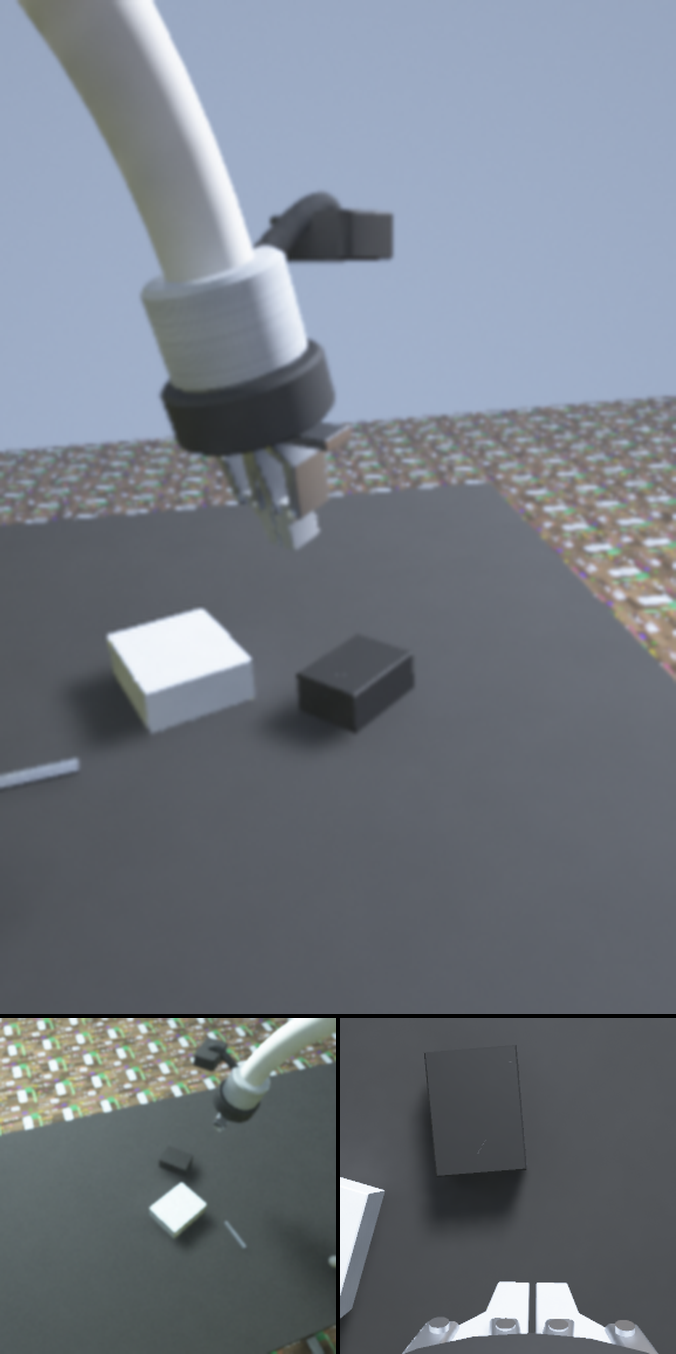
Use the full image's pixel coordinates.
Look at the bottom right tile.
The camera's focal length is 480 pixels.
need to line the fingers up with the box near (x=476, y=1111), which way, left or right?
left
